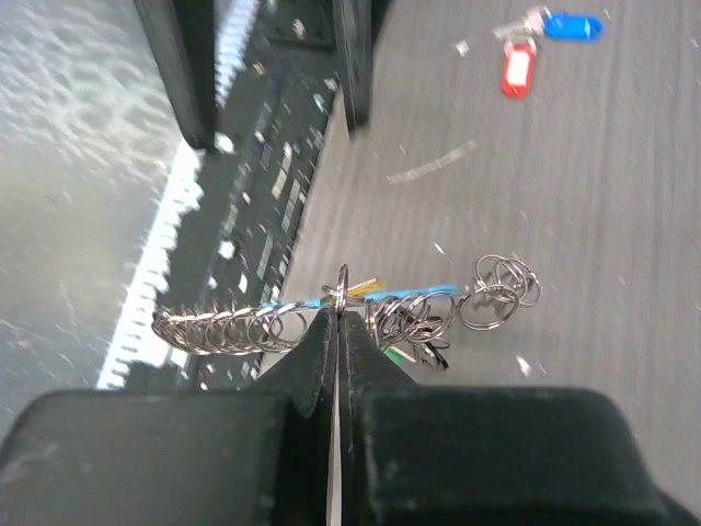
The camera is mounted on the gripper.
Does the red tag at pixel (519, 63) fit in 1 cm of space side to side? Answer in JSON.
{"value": false}
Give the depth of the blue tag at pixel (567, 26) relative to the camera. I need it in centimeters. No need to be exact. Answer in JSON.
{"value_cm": 37}
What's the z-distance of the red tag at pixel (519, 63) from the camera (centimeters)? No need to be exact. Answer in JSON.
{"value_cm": 37}
